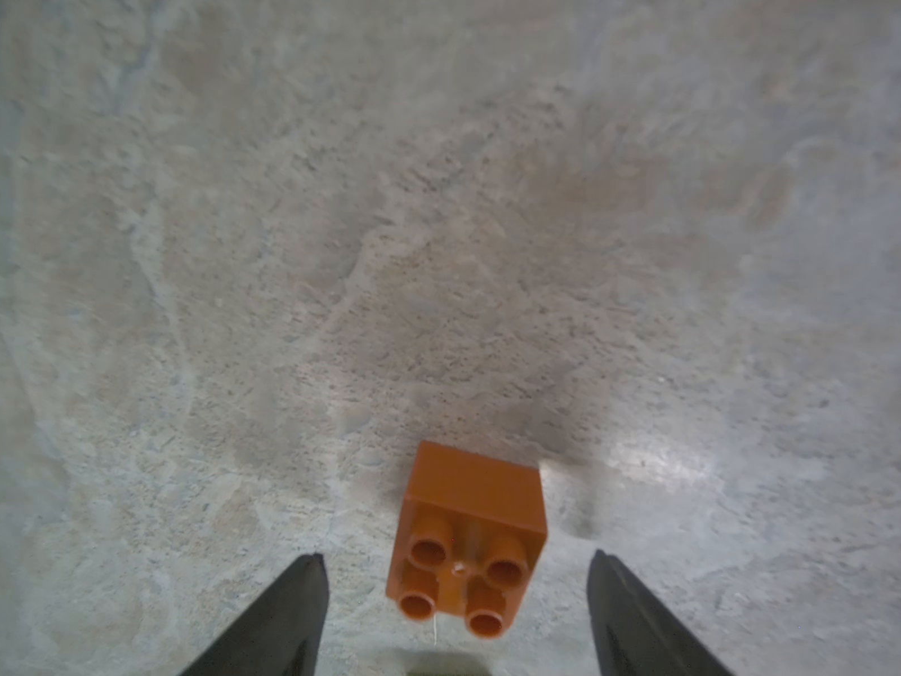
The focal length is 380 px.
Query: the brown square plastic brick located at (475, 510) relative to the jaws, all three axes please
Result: Shift 0.1 inches right, 1.0 inches up and 0.2 inches back.
